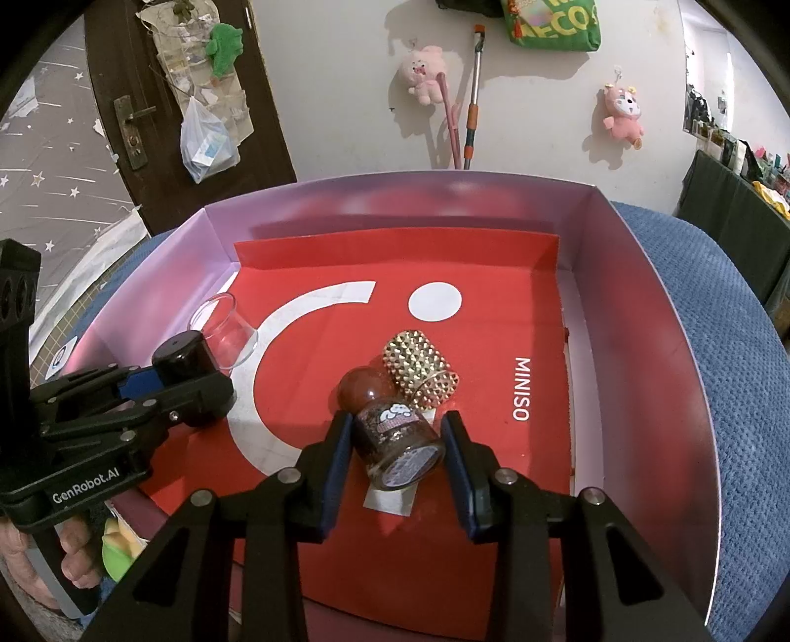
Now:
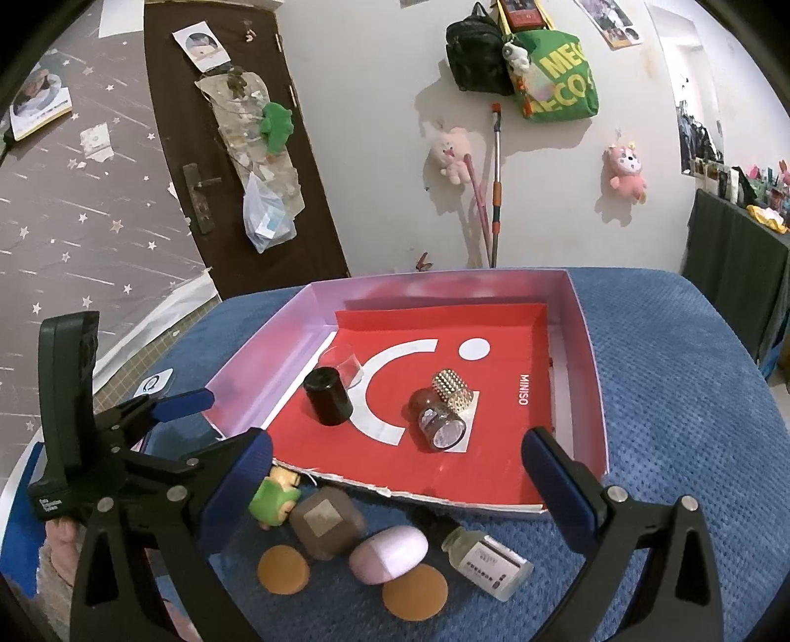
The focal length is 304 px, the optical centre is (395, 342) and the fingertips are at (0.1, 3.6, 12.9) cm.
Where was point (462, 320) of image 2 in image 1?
[420, 252]
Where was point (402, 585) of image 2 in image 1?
out of view
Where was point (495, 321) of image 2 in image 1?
[472, 256]
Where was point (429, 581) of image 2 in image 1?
out of view
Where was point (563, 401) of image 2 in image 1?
[584, 407]
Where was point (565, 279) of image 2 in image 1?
[594, 198]
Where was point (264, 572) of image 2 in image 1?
out of view
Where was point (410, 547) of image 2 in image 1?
out of view
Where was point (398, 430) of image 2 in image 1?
[293, 451]
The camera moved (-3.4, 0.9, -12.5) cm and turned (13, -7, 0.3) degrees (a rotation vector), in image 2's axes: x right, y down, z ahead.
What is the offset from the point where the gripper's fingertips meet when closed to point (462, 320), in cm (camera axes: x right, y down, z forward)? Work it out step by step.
Same point in image 1: (420, 252)
Lens distortion: small
With the camera's turn undone = (420, 252) rotated by (-13, 7, -0.3) degrees = (456, 322)
Disparity in x = 456 - 462 = -6 px, too small to triangulate
Estimated depth ≈ 33.0 cm
Right of the camera ≈ 7.4 cm
Down from the camera ≈ -2.5 cm
From the fingertips = (right, down, depth) - fingertips = (7.4, -2.5, 33.0) - (0.1, 3.6, 12.9) = (7.3, -6.1, 20.1) cm
Is that point where the fingertips would close? no
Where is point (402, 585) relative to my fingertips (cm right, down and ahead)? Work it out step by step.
Same point in image 1: out of view, so can't triangulate
Estimated depth ≈ 13.2 cm
Right of the camera ≈ 0.4 cm
Down from the camera ≈ 13.8 cm
From the fingertips = (right, down, depth) - fingertips = (0.4, 13.8, 13.2) - (0.1, 3.6, 12.9) = (0.3, 10.2, 0.3) cm
Is that point where the fingertips would close? no
